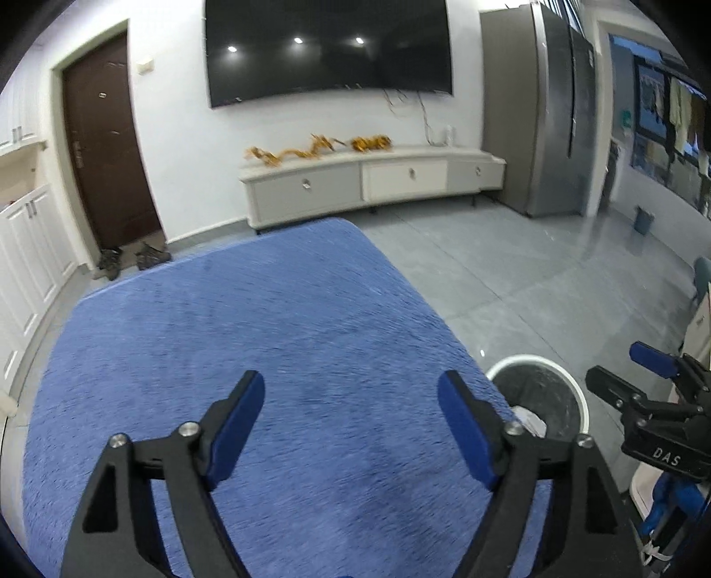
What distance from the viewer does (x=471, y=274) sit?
1141 mm

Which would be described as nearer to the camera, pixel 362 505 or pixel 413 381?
pixel 362 505

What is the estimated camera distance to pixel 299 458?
0.18 metres

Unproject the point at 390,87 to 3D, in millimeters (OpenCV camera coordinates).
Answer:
(242, -1315, 1305)

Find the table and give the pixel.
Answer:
(249, 338)

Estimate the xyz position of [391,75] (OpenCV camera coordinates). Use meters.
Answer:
(0.247, -1.385, 1.248)

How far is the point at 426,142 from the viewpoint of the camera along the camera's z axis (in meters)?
1.67

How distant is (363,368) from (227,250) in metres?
0.33

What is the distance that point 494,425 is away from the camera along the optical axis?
0.07m

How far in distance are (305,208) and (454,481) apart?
56.49 inches

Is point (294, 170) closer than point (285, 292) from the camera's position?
No

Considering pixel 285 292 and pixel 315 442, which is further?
pixel 285 292

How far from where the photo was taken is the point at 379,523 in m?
0.14

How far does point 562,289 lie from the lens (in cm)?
102.2

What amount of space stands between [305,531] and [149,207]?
2.52 meters

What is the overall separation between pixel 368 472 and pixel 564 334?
1.04 metres

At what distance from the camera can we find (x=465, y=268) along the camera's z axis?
46.34 inches

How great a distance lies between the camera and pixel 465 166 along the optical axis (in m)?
1.56
